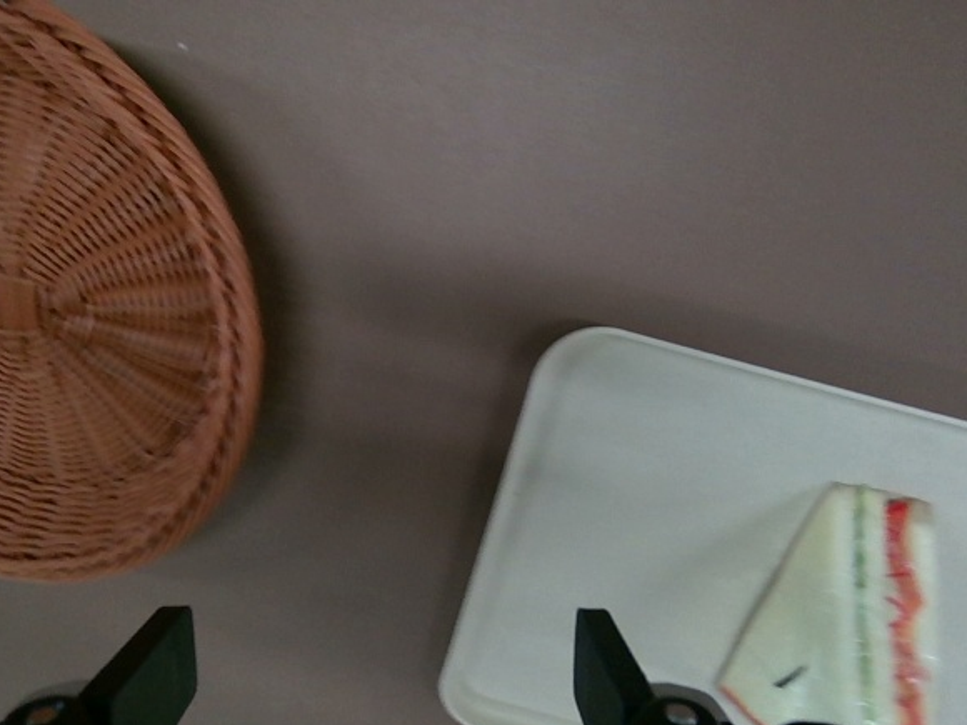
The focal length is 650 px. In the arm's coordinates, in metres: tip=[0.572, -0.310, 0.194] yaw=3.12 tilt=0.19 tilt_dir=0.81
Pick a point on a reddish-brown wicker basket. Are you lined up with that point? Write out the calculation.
Reddish-brown wicker basket: pixel (84, 350)
Spot straight below the gripper: (460, 398)
Gap right in the image ≈ -0.203 m
Gap up in the image ≈ 0.025 m
Image right, in the arm's axes = (cos(yaw), sin(yaw)) = (cos(3.12), sin(3.12)) = (-1.000, 0.022)
Image up, in the arm's axes = (-sin(yaw), cos(yaw)) = (-0.022, -1.000)
Move = gap right * image right + gap up * image up = -0.203 * (-1.000, 0.022) + 0.025 * (-0.022, -1.000) = (0.202, -0.029) m
New position = tip + move = (0.572, -0.310) + (0.202, -0.029) = (0.774, -0.339) m
Length of the move = sqrt(0.202^2 + (-0.029)^2) = 0.204 m
Lined up (within 0.02 m)? 0.204 >= 0.02, so no
